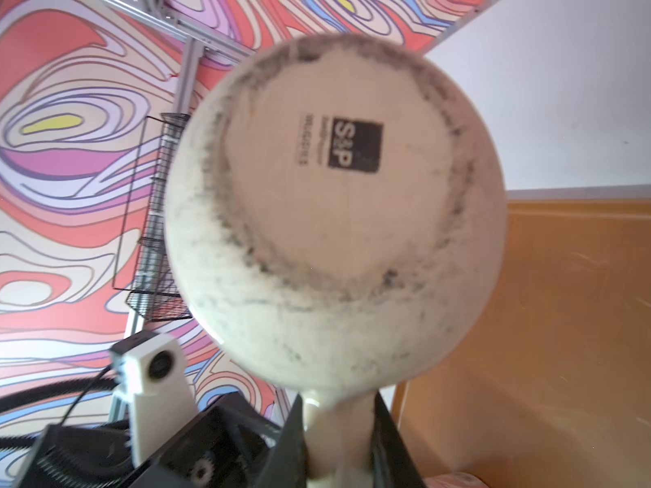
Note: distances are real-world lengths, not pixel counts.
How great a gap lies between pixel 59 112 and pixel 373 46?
762mm

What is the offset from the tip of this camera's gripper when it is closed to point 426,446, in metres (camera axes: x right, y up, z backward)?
(0.104, -0.147, -0.187)

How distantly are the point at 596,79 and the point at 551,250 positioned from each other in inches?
5.11

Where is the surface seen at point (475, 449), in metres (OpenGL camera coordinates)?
(0.131, -0.168, -0.234)

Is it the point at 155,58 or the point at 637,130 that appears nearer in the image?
the point at 637,130

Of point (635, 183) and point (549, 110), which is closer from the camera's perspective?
point (635, 183)

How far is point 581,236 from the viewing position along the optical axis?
194mm

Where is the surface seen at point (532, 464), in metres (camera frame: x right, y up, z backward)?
(0.151, -0.150, -0.194)

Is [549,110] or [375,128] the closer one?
[375,128]

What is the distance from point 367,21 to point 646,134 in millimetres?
430

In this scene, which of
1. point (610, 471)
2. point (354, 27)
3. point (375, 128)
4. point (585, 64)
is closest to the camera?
point (375, 128)

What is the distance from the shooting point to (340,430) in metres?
0.07

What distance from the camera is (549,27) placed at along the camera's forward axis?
251mm

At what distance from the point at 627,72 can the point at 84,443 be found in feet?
1.61

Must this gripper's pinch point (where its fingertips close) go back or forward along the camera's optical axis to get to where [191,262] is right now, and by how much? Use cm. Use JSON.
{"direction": "back", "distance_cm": 3.4}

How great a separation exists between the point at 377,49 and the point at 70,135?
2.466ft

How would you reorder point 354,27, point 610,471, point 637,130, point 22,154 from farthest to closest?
1. point 22,154
2. point 354,27
3. point 637,130
4. point 610,471

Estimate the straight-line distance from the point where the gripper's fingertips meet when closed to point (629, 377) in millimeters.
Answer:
193

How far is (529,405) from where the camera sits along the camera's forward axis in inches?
7.99

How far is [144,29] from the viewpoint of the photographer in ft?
1.93

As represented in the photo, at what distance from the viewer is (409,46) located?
47.9cm

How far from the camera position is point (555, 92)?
0.23 metres

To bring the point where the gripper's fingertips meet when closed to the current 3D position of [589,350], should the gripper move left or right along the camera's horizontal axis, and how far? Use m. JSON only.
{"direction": "right", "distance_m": 0.175}

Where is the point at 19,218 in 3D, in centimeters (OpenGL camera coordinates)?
(-60.4, 4.9, -55.7)

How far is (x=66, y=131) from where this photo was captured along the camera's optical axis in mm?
566

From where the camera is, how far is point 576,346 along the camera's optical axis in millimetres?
183

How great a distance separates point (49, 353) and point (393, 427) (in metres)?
0.82
